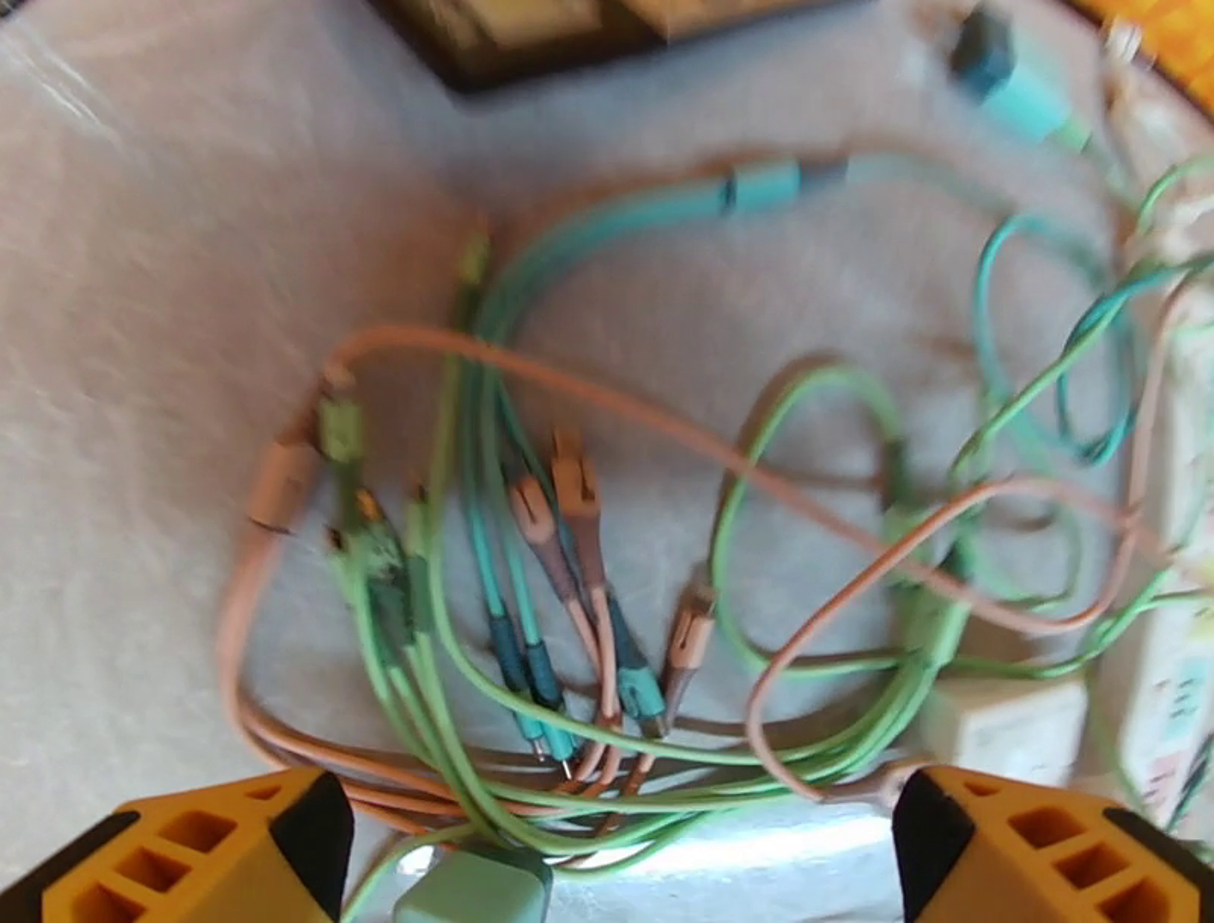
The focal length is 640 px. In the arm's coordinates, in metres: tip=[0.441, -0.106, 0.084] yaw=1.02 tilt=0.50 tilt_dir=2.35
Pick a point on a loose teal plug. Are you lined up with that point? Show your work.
Loose teal plug: pixel (642, 696)
Spot straight below the gripper: (586, 678)
Gap right in the picture ≈ 0.014 m
Gap up in the picture ≈ -0.003 m
Picture right, in the arm's axes = (cos(yaw), sin(yaw)) = (cos(1.02), sin(1.02)) = (0.523, 0.852)
Picture up, in the arm's axes = (-sin(yaw), cos(yaw)) = (-0.852, 0.523)
Move = gap right × picture right + gap up × picture up = 0.014 × (0.523, 0.852) + (-0.003) × (-0.852, 0.523) = (0.010, 0.010) m
New position = tip + move = (0.441, -0.106) + (0.010, 0.010) = (0.451, -0.096) m
Distance to move = √(0.010² + 0.010²) = 0.014 m
Lined up (within 0.02 m)? 0.014 < 0.02, so yes
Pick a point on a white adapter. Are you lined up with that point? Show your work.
White adapter: pixel (1011, 726)
Spot straight below the gripper: (586, 678)
Gap right in the picture ≈ 0.118 m
Gap up in the picture ≈ -0.019 m
Picture right, in the arm's axes = (cos(yaw), sin(yaw)) = (cos(1.02), sin(1.02)) = (0.523, 0.852)
Picture up, in the arm's axes = (-sin(yaw), cos(yaw)) = (-0.852, 0.523)
Move = gap right × picture right + gap up × picture up = 0.118 × (0.523, 0.852) + (-0.019) × (-0.852, 0.523) = (0.078, 0.091) m
New position = tip + move = (0.441, -0.106) + (0.078, 0.091) = (0.519, -0.015) m
Distance to move = √(0.078² + 0.091²) = 0.120 m
Lined up (within 0.02 m)? 0.120 ≥ 0.02, so no
